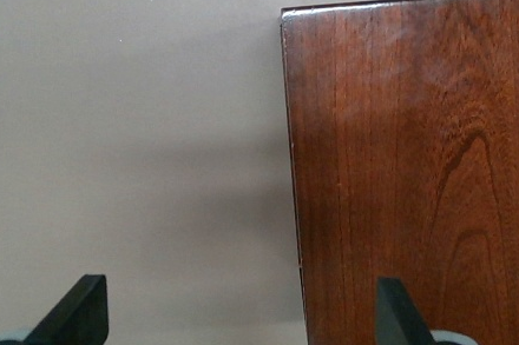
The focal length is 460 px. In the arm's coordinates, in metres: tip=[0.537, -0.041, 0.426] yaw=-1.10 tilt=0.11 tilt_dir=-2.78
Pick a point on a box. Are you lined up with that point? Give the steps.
Box: at (444, 181)
Spot straight below the gripper: (267, 98)
Offset right in the picture ≈ 0.154 m
Offset up in the picture ≈ -0.042 m
Picture right, in the arm's axes = (cos(yaw), sin(yaw)) = (cos(-1.10), sin(-1.10)) = (0.454, -0.891)
Picture up, in the arm's axes = (-sin(yaw), cos(yaw)) = (0.891, 0.454)
Move = offset right × picture right + offset up × picture up = 0.154 × (0.454, -0.891) + (-0.042) × (0.891, 0.454) = (0.032, -0.156) m
Target = tip + move = (0.537, -0.041) + (0.032, -0.156) = (0.569, -0.197) m
Length of the move = √(0.032² + (-0.156)²) = 0.159 m
Lined up (within 0.02 m)? 0.159 ≥ 0.02, so no
